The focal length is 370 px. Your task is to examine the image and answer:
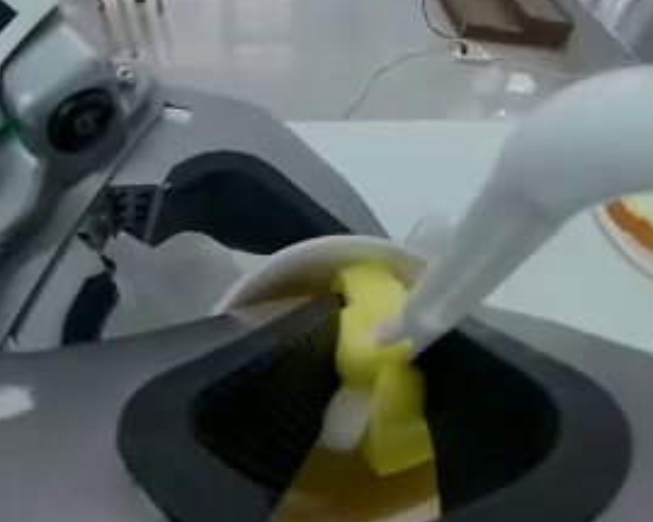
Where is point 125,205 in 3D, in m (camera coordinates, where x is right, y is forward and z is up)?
(-0.064, 0.113, 0.014)

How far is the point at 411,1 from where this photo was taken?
5.172 feet

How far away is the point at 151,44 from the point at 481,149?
5.180 ft

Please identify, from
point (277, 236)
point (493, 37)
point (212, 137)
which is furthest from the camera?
point (493, 37)

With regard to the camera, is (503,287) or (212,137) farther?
(503,287)

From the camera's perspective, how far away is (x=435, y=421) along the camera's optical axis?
4.17 inches

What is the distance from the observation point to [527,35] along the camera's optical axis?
143.7 centimetres

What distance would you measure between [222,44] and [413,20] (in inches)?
37.61

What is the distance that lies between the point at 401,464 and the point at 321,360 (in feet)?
0.15

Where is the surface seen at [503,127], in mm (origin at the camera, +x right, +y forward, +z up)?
(142, 257, 100)

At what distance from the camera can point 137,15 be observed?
136.1 cm

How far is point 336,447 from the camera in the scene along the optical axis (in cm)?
11.7

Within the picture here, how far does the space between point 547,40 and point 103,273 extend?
2.14m

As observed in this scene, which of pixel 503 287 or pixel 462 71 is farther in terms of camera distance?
pixel 462 71

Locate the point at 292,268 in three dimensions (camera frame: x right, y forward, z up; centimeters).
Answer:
(-1.1, 12.0, -0.2)

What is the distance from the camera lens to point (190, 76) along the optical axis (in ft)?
4.16

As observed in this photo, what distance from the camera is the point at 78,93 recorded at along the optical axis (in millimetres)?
70

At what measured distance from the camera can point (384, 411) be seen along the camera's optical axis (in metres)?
0.11

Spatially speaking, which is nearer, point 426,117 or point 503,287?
point 503,287

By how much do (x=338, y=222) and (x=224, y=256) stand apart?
3.50 inches

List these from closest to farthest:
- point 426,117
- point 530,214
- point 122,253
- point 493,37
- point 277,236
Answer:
point 530,214 < point 277,236 < point 122,253 < point 426,117 < point 493,37

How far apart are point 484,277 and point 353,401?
0.07 metres

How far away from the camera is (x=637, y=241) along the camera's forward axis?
21.3 cm
